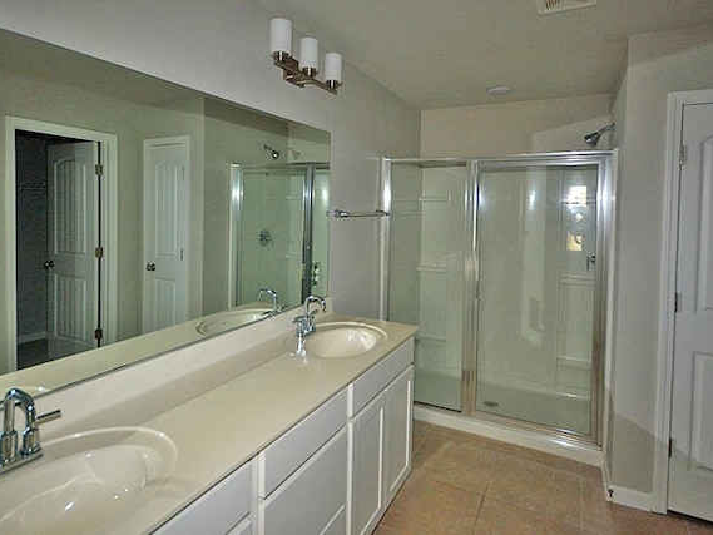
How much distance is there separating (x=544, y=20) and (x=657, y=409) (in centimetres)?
197

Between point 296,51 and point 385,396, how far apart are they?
1708mm

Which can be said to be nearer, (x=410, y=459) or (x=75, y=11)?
(x=75, y=11)

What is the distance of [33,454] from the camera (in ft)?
3.48

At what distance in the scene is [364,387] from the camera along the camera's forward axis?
1878 mm

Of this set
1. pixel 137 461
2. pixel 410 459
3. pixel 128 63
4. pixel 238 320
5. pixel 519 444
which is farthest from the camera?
pixel 519 444

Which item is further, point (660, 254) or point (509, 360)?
point (509, 360)

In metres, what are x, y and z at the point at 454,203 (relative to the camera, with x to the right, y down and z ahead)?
(0.78, -0.51, 3.66)

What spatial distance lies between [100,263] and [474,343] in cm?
255

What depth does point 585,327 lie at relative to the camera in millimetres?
3323

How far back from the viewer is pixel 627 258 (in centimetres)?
238

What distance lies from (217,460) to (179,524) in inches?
6.6

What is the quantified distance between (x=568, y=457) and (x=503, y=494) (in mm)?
688

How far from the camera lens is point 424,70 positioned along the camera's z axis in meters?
2.86

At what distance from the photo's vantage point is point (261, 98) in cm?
203

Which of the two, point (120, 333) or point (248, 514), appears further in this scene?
point (120, 333)

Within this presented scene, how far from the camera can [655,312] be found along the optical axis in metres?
2.33

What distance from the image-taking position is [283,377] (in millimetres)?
1694

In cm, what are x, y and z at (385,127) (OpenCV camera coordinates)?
(20, -100, 327)

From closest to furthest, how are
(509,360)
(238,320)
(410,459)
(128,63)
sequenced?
(128,63)
(238,320)
(410,459)
(509,360)

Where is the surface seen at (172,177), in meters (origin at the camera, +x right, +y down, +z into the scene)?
(-0.66, -0.32, 1.63)

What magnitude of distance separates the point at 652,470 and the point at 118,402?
252 cm

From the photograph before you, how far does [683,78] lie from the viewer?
222 cm
